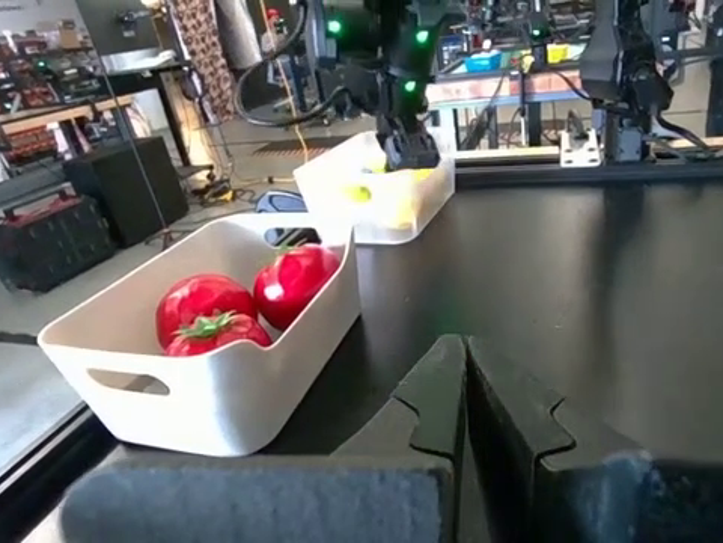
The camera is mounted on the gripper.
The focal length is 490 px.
Q: Would a person facing the camera need to reach to their left to get the white basket at (237, 386)?
A: No.
Q: If this photo were printed on thin paper and viewed from the printed side, on which side would the white basket at (237, 386) be: right or left?
A: Left.
Q: If I add a logo on one half, which half makes it overlap the tomato at (207, 294), left or right?
A: Left.
